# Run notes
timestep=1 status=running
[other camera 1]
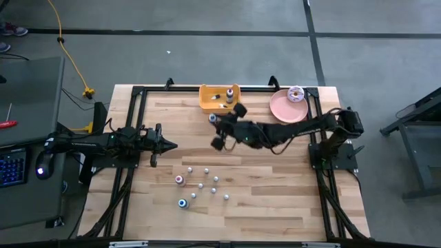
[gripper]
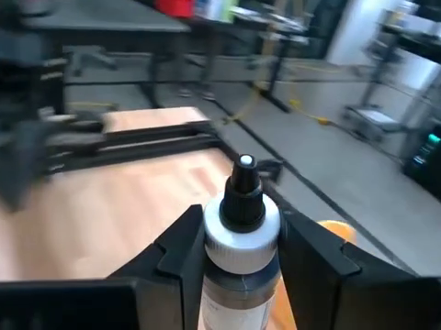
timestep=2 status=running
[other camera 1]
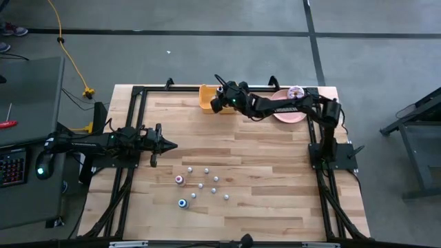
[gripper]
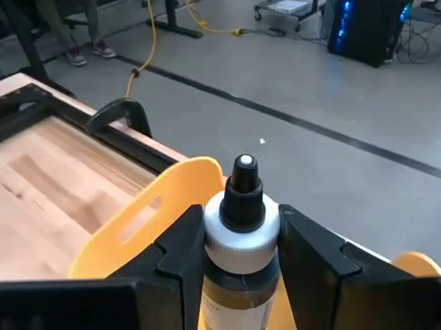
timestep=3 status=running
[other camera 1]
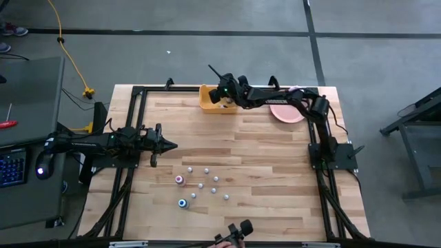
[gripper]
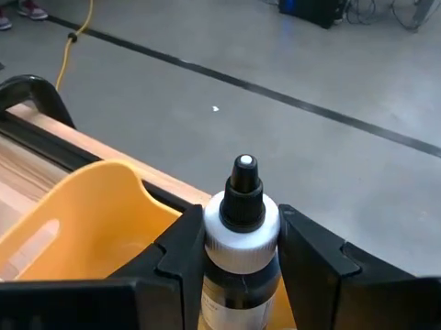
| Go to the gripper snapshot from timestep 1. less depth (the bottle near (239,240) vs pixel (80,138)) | The bottle near (239,240) |
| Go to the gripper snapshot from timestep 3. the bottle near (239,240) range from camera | 0.09 m |
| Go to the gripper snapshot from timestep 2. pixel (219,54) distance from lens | 2.60 m |
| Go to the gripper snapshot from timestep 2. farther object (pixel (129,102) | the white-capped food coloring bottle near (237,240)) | Pixel (129,102) |
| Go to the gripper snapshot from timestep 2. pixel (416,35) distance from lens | 2.59 m |
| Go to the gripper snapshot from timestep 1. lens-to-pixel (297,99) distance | 3.52 m |
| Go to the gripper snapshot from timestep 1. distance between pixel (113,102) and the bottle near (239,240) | 2.64 m |
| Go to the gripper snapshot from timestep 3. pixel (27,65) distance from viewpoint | 1.88 m |
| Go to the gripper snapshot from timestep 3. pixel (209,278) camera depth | 0.10 m |
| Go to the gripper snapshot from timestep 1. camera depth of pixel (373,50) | 4.11 m |
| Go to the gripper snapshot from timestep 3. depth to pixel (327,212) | 1.26 m |
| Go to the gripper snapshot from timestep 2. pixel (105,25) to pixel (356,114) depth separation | 1.30 m |
